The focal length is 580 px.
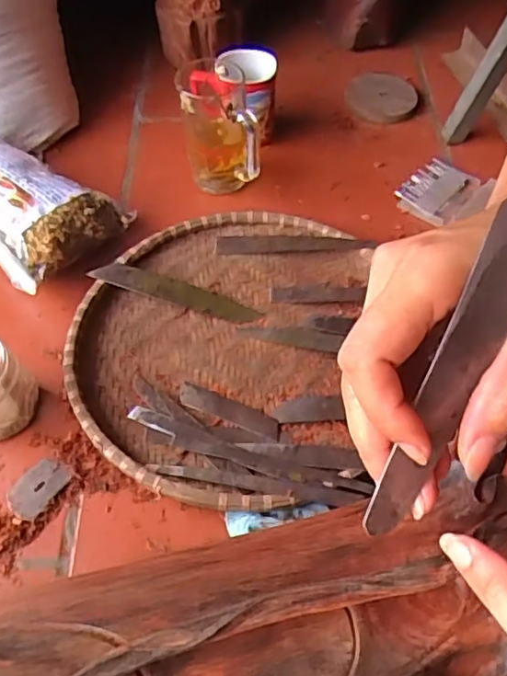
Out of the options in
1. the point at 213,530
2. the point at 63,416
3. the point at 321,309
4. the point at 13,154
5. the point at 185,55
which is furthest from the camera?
the point at 185,55

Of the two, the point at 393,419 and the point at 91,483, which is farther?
the point at 91,483

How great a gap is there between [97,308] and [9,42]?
35.5 cm

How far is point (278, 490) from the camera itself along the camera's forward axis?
46.3 cm

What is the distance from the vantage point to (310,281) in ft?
2.08

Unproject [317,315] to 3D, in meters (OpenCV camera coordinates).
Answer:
(0.067, -0.023, 0.600)

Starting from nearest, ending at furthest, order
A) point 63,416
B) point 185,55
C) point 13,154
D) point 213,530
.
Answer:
point 213,530, point 63,416, point 13,154, point 185,55

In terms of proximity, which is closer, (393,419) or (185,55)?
(393,419)

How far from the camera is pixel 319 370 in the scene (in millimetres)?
566

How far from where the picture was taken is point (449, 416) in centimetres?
20.8

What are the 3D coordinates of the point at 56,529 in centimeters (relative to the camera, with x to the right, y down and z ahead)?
(-16.3, 16.0, 48.5)

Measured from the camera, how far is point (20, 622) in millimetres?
226

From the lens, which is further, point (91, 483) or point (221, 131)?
point (221, 131)

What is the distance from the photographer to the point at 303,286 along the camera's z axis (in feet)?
1.99

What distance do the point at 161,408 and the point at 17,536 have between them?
6.19 inches

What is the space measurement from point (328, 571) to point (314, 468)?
9.18 inches

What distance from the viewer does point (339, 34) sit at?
93.4cm

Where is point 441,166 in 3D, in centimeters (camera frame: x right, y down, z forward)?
(23.3, -21.1, 72.3)

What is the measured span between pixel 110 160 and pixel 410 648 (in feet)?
2.44

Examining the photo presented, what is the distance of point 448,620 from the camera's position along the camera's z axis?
0.23m

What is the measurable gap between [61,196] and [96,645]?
51.2cm

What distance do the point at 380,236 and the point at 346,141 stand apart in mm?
183

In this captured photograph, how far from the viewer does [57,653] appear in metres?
0.21
